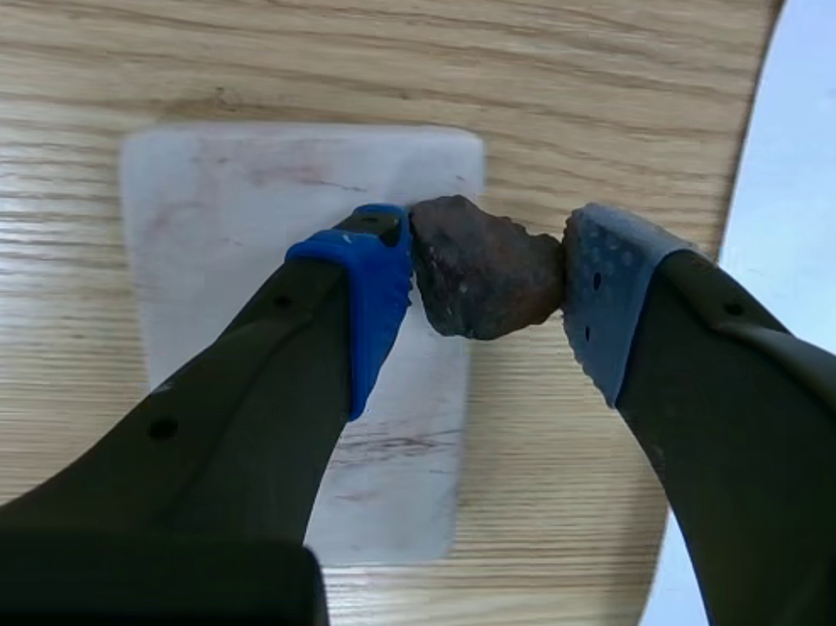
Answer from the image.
Prompt: Not the length, the width: how wide is the dark reddish-brown mineral?
Response: 29 mm

